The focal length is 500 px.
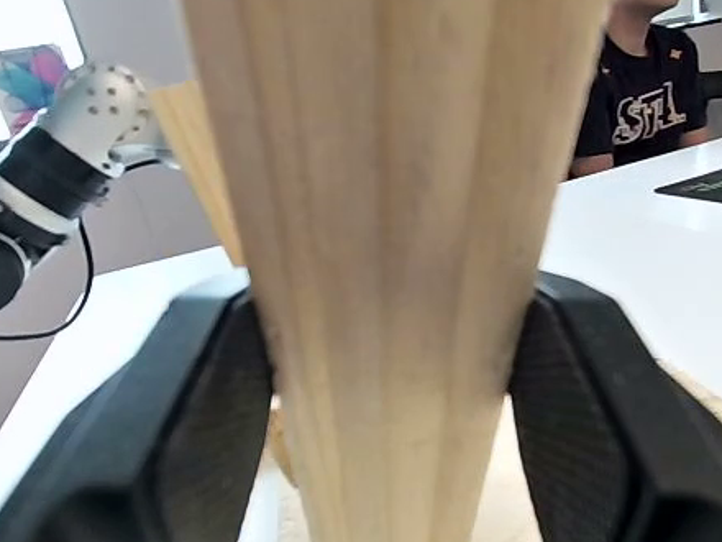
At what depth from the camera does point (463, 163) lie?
6.0 cm

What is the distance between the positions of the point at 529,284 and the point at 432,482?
47mm

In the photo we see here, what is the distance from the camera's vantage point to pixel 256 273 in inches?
2.86

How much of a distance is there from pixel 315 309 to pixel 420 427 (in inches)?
1.22

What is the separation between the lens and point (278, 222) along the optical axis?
65mm

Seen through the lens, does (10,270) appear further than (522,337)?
Yes

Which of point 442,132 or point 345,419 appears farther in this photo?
point 345,419

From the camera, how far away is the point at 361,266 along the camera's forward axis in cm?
6.7

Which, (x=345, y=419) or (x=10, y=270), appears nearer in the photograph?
(x=345, y=419)

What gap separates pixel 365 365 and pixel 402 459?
0.025 meters

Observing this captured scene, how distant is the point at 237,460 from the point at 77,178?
349mm

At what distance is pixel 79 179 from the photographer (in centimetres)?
35.9

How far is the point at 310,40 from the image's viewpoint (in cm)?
5.3

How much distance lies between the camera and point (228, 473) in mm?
72

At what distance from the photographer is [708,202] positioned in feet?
2.079

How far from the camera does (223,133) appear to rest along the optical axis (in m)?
0.061

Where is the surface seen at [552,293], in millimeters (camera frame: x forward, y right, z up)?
(74, 29, -3)

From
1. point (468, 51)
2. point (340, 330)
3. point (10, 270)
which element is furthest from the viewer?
point (10, 270)

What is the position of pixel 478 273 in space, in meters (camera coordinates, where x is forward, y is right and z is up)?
(0.068, 0.016, 0.000)

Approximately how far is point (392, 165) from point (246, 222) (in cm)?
2.1

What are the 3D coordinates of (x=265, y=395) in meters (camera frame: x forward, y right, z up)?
(0.084, -0.016, -0.021)

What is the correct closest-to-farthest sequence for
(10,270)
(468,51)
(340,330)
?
(468,51), (340,330), (10,270)
